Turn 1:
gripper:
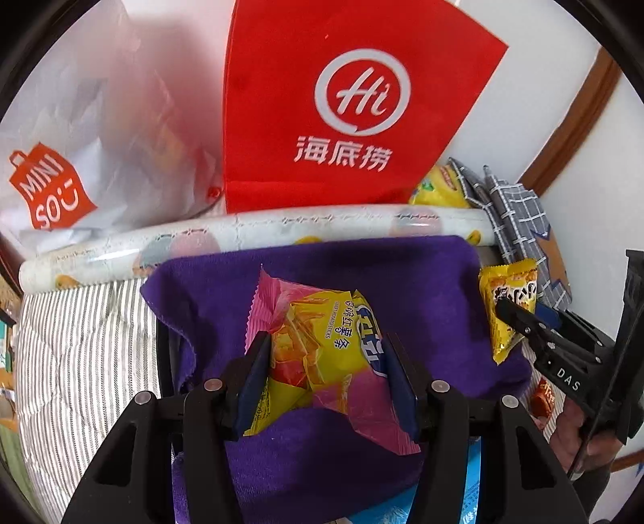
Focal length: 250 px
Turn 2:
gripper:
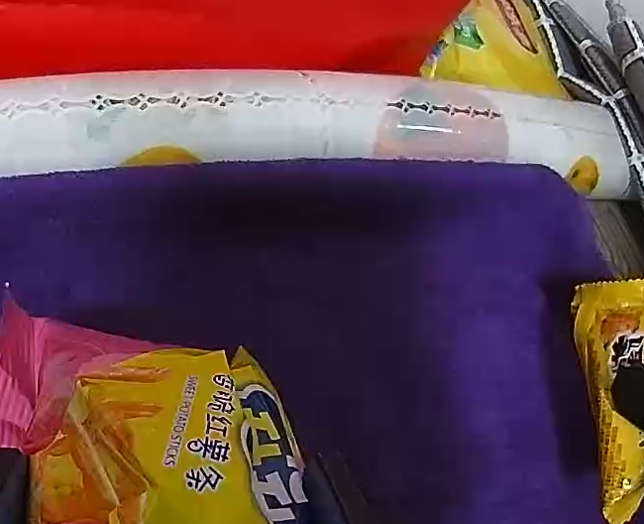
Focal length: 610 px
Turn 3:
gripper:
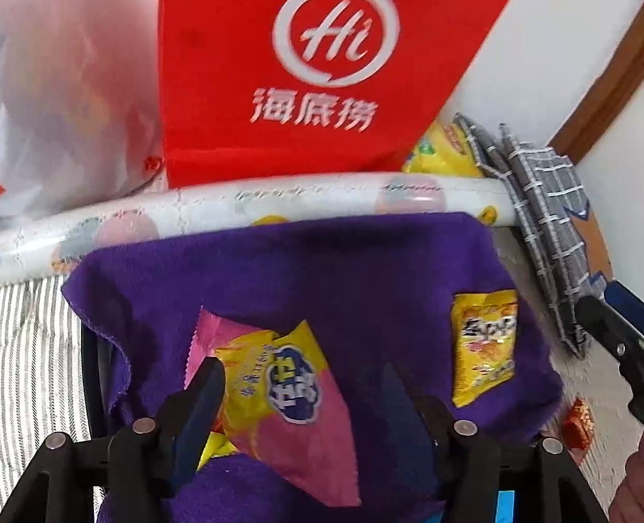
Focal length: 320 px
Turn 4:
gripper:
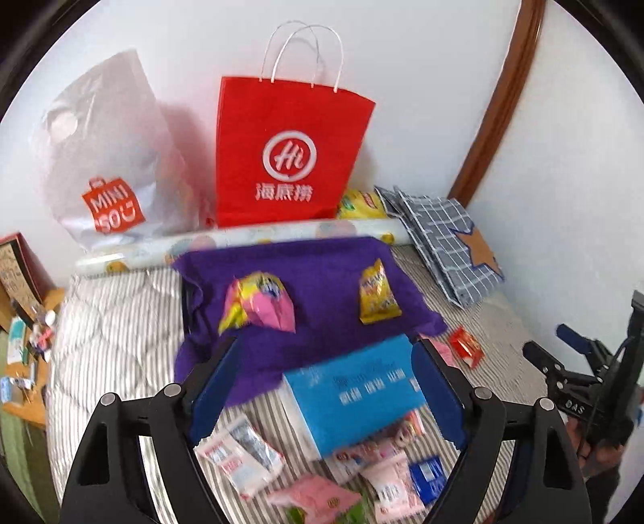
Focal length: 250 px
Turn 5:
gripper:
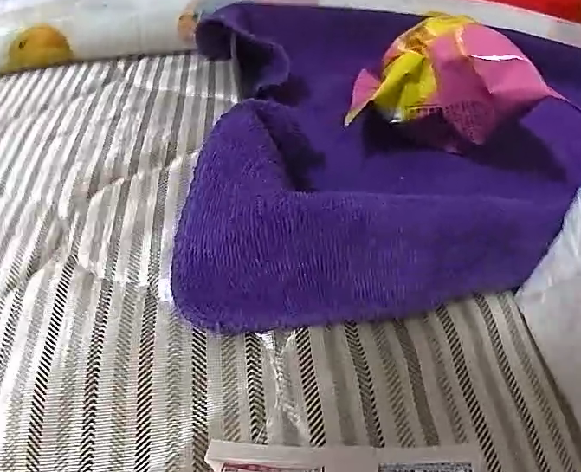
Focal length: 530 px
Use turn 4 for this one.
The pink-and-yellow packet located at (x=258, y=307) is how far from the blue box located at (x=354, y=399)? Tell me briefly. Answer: 13.6 cm
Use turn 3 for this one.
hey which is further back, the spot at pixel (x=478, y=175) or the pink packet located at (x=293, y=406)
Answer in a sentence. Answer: The spot at pixel (x=478, y=175) is more distant.
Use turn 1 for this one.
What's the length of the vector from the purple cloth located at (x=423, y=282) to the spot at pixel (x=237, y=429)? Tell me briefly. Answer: About 24.5 cm, straight-line.
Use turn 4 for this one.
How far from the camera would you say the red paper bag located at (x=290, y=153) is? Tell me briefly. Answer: 34.8 cm, roughly.
